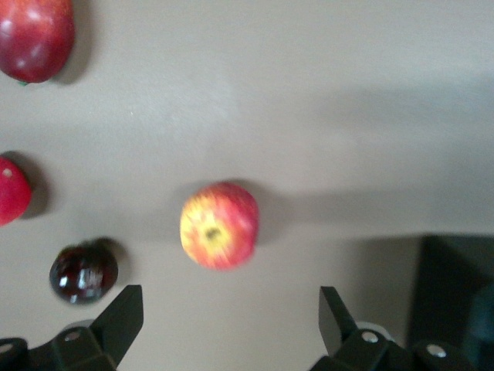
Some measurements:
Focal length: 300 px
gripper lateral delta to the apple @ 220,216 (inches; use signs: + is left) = 0.5
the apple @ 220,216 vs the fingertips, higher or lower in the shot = higher
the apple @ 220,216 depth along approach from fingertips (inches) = 3.0
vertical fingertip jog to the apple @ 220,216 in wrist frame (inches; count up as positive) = 1.3
